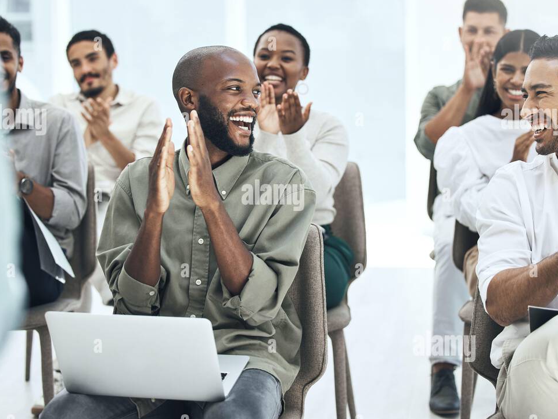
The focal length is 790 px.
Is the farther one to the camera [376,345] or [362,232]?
[376,345]

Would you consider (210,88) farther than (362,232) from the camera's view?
No

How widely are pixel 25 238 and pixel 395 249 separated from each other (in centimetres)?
380

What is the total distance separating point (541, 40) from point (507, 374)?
722 millimetres

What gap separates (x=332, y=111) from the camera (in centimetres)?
593

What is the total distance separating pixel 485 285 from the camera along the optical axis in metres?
1.56

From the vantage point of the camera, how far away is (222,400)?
1410 millimetres

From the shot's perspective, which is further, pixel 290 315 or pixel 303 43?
pixel 303 43

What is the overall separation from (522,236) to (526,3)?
13.7 ft

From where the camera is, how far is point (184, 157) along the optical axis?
1.77m

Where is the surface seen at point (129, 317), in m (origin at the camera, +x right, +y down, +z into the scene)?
(-0.26, 0.18, 1.34)

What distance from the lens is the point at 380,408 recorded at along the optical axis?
9.03 feet

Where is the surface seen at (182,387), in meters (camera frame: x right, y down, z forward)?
(-0.17, 0.31, 1.39)

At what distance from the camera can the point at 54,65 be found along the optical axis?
6.01 meters

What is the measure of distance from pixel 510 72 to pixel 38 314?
167 cm

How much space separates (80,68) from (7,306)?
225 cm

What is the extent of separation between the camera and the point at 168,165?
5.10 feet

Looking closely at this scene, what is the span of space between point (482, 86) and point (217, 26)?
3304mm

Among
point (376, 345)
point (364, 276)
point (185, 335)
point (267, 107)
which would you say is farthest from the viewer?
point (364, 276)

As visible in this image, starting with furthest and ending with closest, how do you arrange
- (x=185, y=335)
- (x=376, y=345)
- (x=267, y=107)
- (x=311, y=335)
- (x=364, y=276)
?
(x=364, y=276), (x=376, y=345), (x=267, y=107), (x=311, y=335), (x=185, y=335)

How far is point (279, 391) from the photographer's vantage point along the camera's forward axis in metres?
1.53

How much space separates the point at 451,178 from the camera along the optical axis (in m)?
2.64

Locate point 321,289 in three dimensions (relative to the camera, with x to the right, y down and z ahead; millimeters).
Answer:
(91, 168, 1662)
